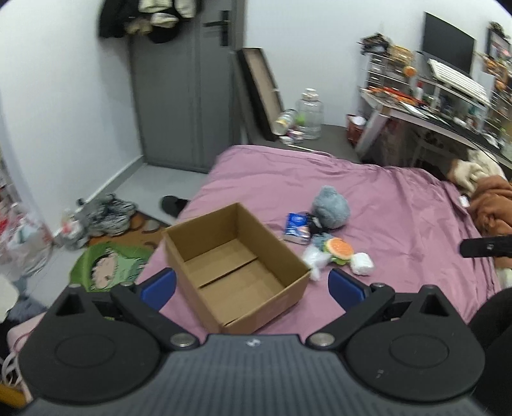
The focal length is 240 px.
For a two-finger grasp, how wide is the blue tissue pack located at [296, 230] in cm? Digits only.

5.3

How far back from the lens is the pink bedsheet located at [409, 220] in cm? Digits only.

53.3

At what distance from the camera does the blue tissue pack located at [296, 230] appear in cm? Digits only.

51.1

